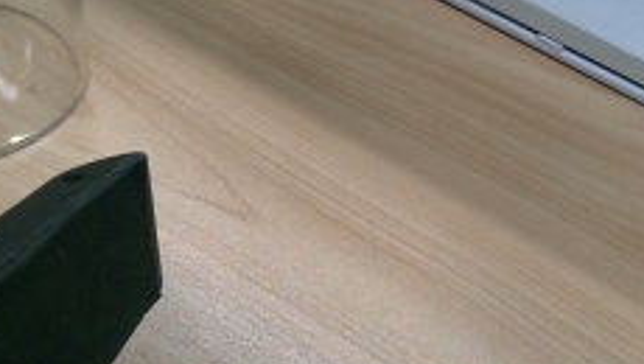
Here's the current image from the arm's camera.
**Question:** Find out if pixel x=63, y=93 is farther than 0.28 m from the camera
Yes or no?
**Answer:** No.

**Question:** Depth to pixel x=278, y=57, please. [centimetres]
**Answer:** 18.5 cm.

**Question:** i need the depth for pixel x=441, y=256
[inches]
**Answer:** 5.9 in.

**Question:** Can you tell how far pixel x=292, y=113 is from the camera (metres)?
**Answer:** 0.171 m.

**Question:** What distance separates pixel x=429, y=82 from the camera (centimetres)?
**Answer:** 19.3 cm.

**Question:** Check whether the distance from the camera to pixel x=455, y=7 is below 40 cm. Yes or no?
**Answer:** Yes.

